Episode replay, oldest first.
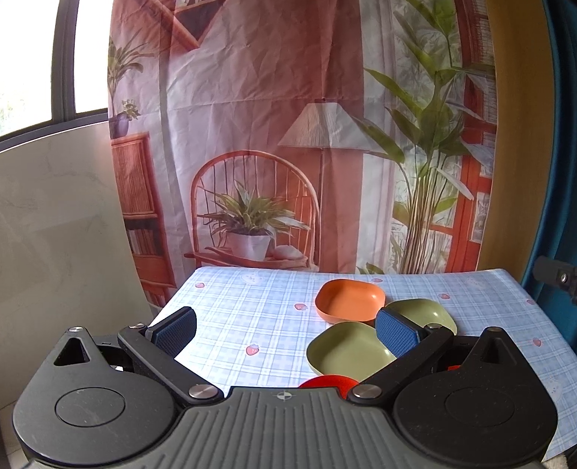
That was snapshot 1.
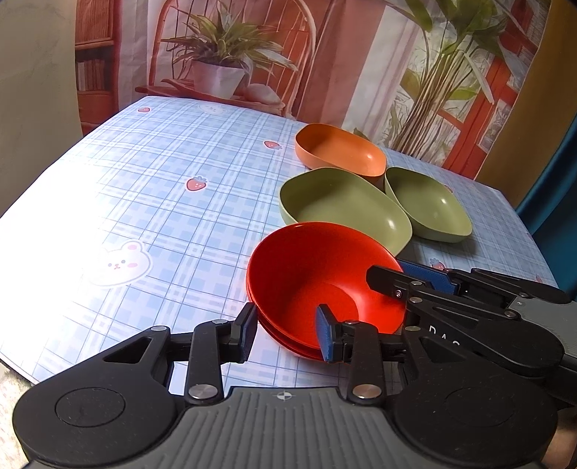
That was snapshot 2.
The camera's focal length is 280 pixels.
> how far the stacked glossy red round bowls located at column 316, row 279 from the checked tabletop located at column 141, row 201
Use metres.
Estimated: 0.191 meters.
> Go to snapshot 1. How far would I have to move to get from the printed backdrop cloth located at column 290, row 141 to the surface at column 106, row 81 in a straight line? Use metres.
Straight line: 0.677 meters.
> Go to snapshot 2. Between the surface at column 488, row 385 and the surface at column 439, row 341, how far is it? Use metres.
Roughly 0.029 meters.
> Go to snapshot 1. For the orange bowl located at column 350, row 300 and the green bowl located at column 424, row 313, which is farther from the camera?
The orange bowl is further.
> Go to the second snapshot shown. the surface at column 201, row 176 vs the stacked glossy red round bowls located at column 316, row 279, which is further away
The surface at column 201, row 176, by depth.
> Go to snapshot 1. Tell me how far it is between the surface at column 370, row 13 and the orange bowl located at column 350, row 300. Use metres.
About 0.656 meters.
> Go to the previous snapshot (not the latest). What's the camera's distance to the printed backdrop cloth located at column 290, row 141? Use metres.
That's 0.645 meters.
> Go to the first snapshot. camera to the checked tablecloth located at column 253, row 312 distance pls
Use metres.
Somewhere near 0.533 meters.
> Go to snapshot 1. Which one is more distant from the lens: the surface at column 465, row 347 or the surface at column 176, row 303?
Probably the surface at column 176, row 303.
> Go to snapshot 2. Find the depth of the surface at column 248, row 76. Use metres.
The depth is 0.528 meters.
